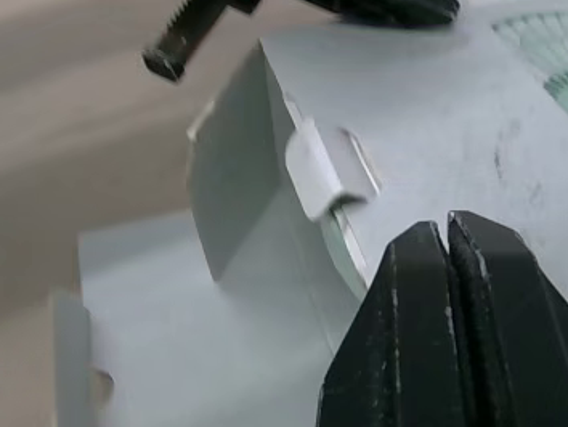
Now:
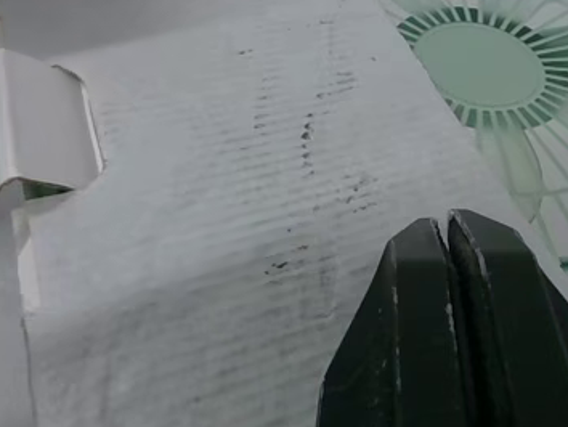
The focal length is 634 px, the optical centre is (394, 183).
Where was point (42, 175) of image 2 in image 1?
[350, 194]
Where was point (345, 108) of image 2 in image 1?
[519, 144]
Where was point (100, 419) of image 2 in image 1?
hidden
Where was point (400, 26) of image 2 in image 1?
[545, 85]
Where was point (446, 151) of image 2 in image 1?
out of view
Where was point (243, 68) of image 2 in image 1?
[448, 120]
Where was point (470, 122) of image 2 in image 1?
out of view
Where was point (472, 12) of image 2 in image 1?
out of view
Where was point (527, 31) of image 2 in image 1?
out of view
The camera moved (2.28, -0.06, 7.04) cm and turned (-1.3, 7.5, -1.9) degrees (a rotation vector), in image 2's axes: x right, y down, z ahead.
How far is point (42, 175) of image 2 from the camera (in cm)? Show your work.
Match in image 1: (350, 194)
Lens distortion: small
Corrected for the turn = (350, 194) rotated by (1.3, -7.5, 1.9) degrees = (265, 177)
Shift in x = 265 − 42 = 223 px
Pixels from centre = 265 − 394 = -129 px
Depth = (focal length × move right − pixels from centre × move ahead) / shift = (634 × 2.28 − (-129) × 7.04) / 223 = (1445.52 − (-908.16)) / 223 = 2353.68 / 223 = 10.6 cm
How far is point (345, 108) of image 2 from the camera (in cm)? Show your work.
Match in image 1: (519, 144)
Lens distortion: small
Corrected for the turn = (519, 144) rotated by (1.3, -7.5, 1.9) degrees = (436, 133)
Shift in x = 436 − 345 = 91 px
Pixels from centre = 436 − 394 = 42 px
Depth = (focal length × move right − pixels from centre × move ahead) / shift = (634 × 2.28 − 42 × 7.04) / 91 = (1445.52 − 295.68) / 91 = 1149.84 / 91 = 12.6 cm
